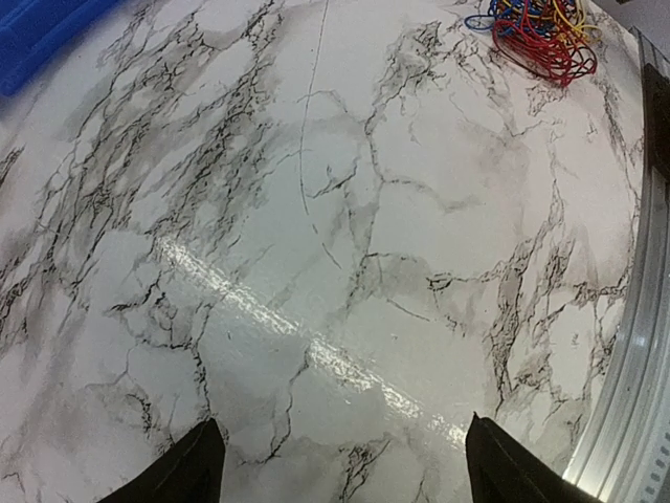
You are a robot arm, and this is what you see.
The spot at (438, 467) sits 5.6 inches from the camera.
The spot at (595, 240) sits 7.5 inches from the camera.
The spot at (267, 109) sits 7.1 inches from the camera.
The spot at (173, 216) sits 6.2 inches from the camera.
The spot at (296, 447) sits 5.4 inches from the camera.
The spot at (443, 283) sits 6.6 inches from the camera.
